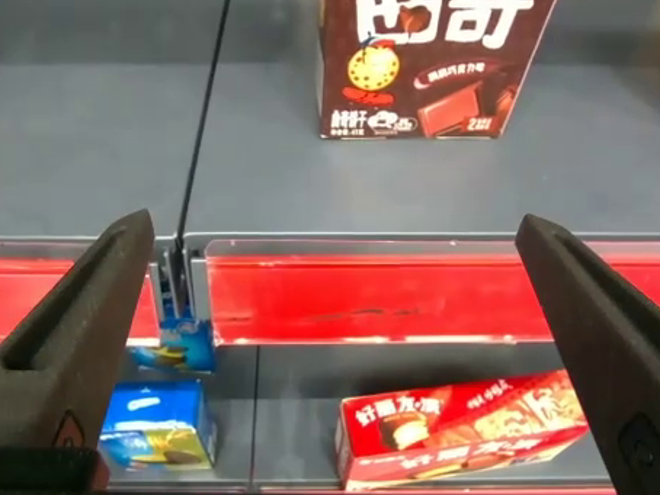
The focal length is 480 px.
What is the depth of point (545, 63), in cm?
27.8
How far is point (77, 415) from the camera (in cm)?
8.0
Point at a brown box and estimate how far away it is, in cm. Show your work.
Pixel: (428, 41)
Edge pixels: (322, 59), (531, 59)
Span in the image = 531 - 322 = 209 px
Real span ~ 8.9 cm
Depth = focal length * real span / span in the image = 480 * 8.9 / 209 = 20.4 cm
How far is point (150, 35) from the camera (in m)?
0.294
